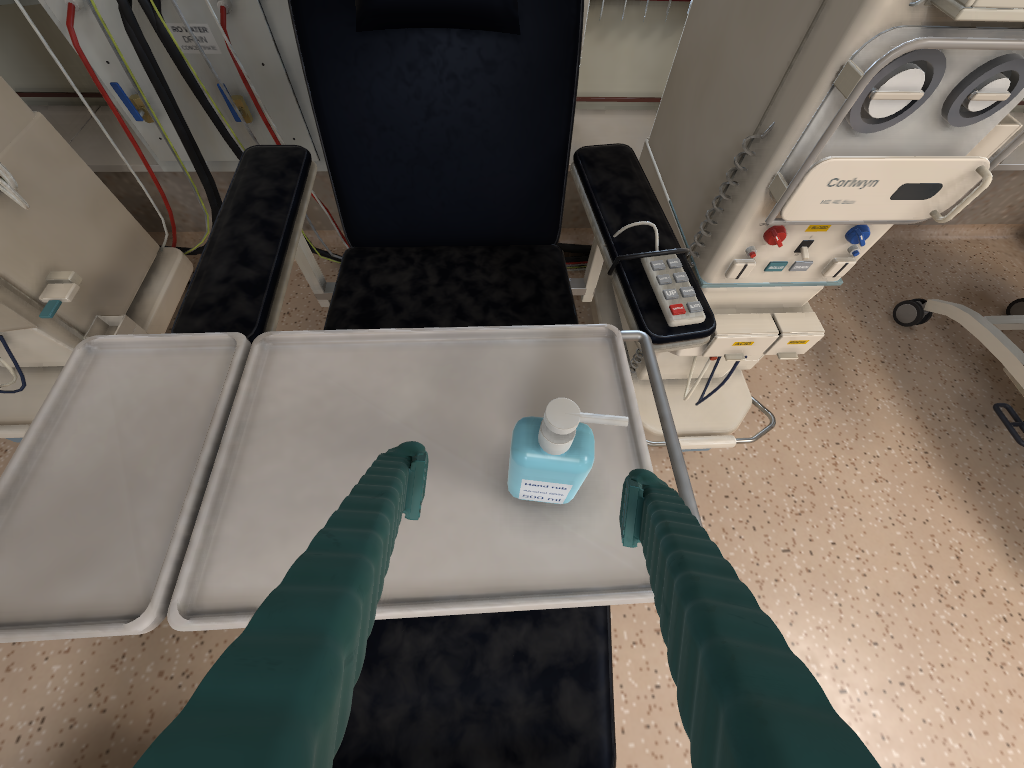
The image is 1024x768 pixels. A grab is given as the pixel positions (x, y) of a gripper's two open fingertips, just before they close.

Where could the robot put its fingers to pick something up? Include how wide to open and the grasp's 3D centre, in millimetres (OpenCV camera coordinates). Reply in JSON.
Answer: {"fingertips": [[534, 440], [623, 430]], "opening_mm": 75, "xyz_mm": [56, 42, 342]}

